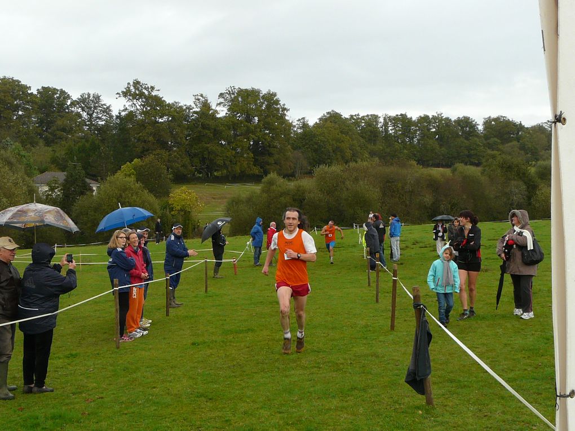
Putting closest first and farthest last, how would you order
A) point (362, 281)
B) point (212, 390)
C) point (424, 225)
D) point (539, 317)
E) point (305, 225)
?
point (212, 390), point (305, 225), point (539, 317), point (362, 281), point (424, 225)

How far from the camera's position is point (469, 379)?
7.10 m

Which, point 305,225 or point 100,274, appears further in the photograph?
point 100,274

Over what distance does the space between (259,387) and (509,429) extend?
3.19 m

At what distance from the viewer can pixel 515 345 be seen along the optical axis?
8781mm

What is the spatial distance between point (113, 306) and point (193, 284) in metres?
4.18

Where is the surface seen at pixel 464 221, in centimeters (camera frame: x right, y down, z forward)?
(360, 13, 1073)

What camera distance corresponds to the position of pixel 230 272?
21.8m

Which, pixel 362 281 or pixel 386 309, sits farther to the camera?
pixel 362 281

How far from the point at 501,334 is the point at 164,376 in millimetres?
5940

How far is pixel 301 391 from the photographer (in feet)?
22.6

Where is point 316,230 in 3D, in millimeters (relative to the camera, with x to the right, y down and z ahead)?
(2450, 1285, 44531)

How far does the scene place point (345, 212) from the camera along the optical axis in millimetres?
56062

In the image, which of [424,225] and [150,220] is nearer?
[424,225]

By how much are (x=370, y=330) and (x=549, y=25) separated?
835 centimetres

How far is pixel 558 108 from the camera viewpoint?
252 centimetres

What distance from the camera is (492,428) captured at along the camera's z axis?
545cm

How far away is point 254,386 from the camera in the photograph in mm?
7203

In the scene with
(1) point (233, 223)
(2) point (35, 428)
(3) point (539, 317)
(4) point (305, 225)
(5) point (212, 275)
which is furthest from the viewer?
(1) point (233, 223)

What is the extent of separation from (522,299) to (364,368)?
463cm

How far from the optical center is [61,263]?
23.0ft

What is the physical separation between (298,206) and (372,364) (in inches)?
2081

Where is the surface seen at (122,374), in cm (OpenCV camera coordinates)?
(-253, 245, 811)
